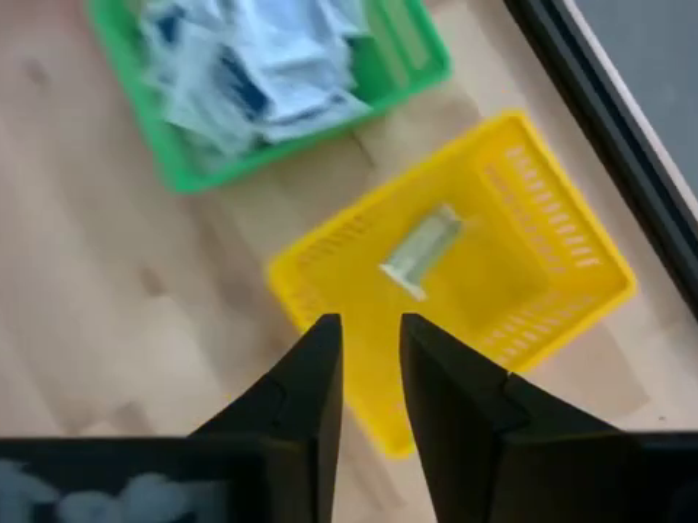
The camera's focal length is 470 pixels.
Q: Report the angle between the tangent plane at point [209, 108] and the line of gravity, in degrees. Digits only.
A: 61
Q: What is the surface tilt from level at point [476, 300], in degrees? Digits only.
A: 1
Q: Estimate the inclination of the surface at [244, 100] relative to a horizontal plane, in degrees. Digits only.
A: 30
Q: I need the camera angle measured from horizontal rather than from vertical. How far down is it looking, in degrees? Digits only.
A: 83
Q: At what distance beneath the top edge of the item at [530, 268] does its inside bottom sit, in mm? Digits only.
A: 56
